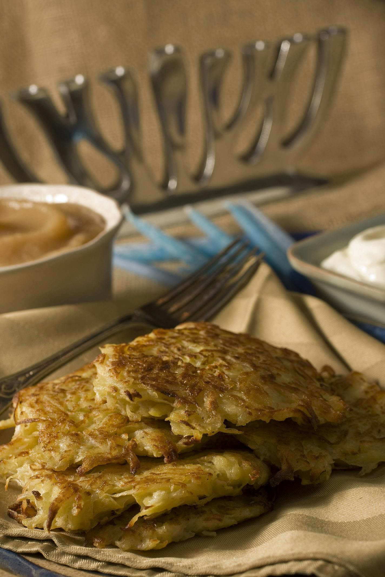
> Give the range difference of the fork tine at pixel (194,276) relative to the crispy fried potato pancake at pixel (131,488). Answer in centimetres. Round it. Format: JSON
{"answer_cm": 13}
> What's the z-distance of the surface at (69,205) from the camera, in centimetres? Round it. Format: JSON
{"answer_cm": 42}
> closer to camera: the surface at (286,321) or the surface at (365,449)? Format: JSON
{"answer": "surface at (365,449)"}
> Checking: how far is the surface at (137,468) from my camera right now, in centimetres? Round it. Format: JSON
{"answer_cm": 27}
